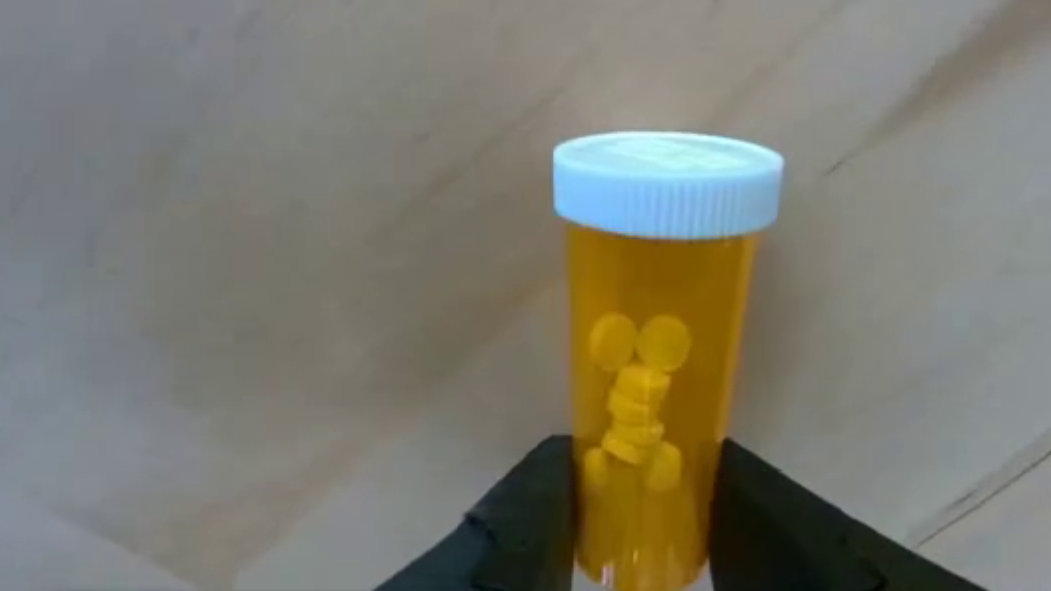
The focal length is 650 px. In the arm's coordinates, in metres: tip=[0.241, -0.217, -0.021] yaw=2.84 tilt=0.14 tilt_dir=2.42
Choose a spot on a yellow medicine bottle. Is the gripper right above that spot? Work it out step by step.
Yellow medicine bottle: at (668, 194)
Going straight down, the gripper lands at: (649, 469)
Offset right in the image ≈ -0.005 m (as if seen from straight overhead; perspective puts the point's pixel right of the landing spot)
Offset up in the image ≈ 0.049 m
Image right, in the arm's axes = (cos(yaw), sin(yaw)) = (cos(2.84), sin(2.84)) = (-0.955, 0.297)
Image up, in the arm's axes = (-sin(yaw), cos(yaw)) = (-0.297, -0.955)
Move = offset right · image right + offset up · image up = -0.005 · (-0.955, 0.297) + 0.049 · (-0.297, -0.955) = (-0.010, -0.048) m
Target = tip + move = (0.241, -0.217) + (-0.010, -0.048) = (0.231, -0.265) m
Distance to move = √((-0.010)² + (-0.048)²) = 0.049 m
Lined up (within 0.02 m)? 0.049 ≥ 0.02, so no
